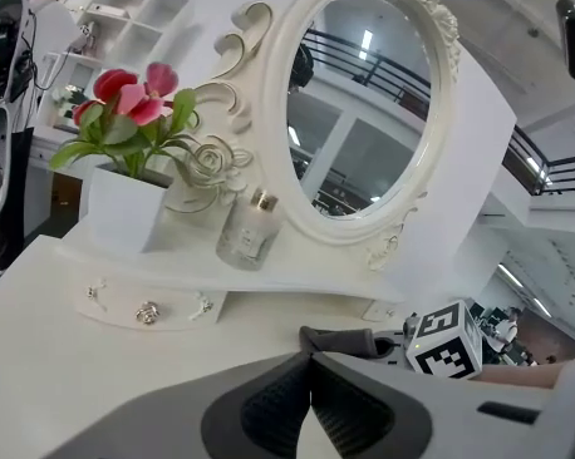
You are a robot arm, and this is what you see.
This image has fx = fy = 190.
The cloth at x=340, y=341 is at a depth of 22.9 cm.
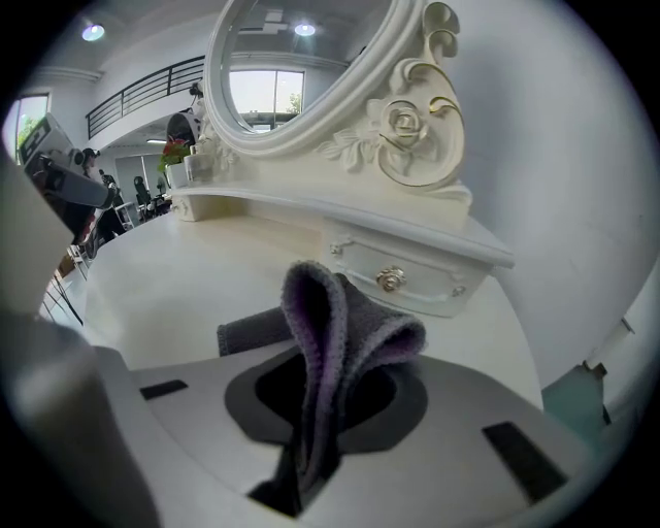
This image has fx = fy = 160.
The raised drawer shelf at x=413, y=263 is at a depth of 12.0 cm.
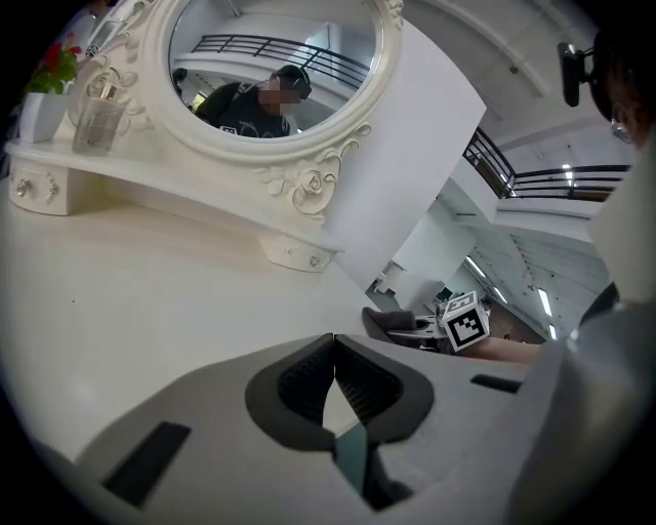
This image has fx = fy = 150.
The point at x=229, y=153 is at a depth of 22.6 cm.
